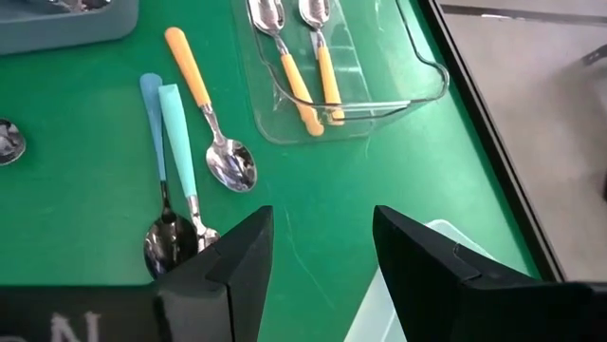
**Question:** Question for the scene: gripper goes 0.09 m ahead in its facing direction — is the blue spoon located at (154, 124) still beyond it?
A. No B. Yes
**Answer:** B

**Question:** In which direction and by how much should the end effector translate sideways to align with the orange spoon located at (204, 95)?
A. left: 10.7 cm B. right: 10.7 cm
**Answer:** A

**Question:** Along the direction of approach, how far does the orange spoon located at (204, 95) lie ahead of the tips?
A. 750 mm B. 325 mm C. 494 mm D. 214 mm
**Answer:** D

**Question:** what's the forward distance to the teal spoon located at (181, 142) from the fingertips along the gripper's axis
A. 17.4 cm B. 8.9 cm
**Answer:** A

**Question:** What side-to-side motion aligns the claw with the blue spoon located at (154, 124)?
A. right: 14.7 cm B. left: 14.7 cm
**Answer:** B

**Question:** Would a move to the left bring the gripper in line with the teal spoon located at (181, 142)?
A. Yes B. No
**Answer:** A

